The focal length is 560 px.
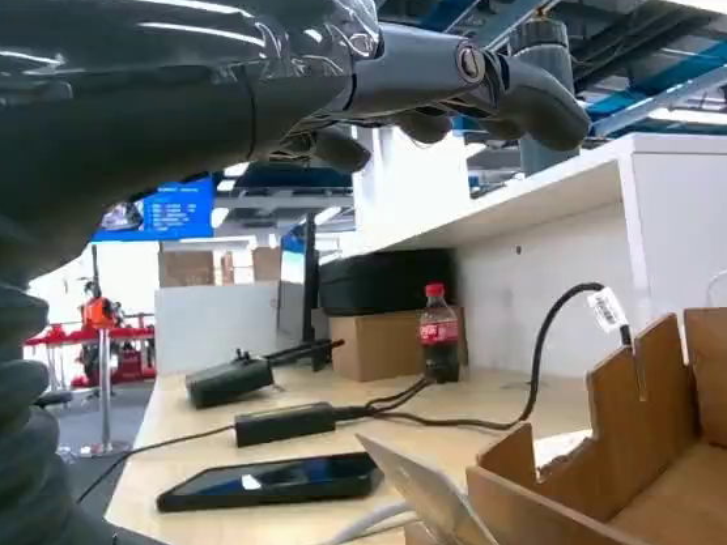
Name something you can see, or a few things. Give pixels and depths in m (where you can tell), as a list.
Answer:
- phone (270, 480)
- card (438, 515)
- cola bottle (438, 332): 0.822 m

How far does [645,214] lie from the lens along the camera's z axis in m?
0.410

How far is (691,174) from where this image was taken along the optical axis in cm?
42.7

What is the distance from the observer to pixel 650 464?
0.620 feet

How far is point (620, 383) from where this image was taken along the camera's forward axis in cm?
19.2

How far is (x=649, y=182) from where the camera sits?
1.362 ft

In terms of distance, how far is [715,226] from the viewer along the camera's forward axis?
42.9 cm

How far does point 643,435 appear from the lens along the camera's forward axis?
0.625ft

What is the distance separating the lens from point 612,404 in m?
0.190
